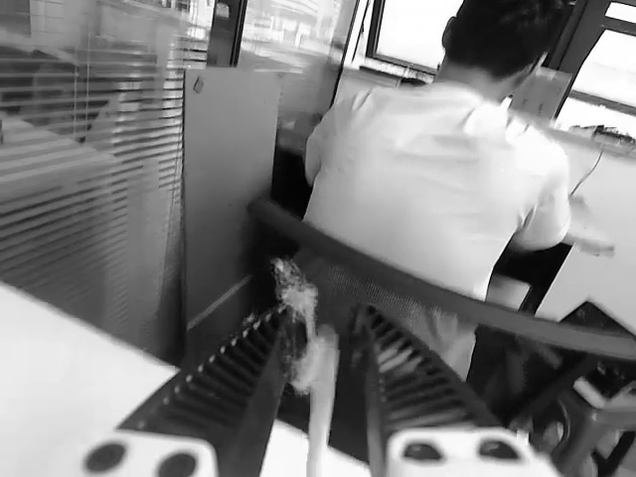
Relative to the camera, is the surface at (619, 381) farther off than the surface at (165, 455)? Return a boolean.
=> true
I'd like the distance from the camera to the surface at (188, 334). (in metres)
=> The surface at (188, 334) sits about 1.166 m away.
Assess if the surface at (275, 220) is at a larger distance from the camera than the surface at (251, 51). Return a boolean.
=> false
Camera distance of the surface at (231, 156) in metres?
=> Approximately 1.094 m.
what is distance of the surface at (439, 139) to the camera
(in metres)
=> Estimated at 0.696 m.
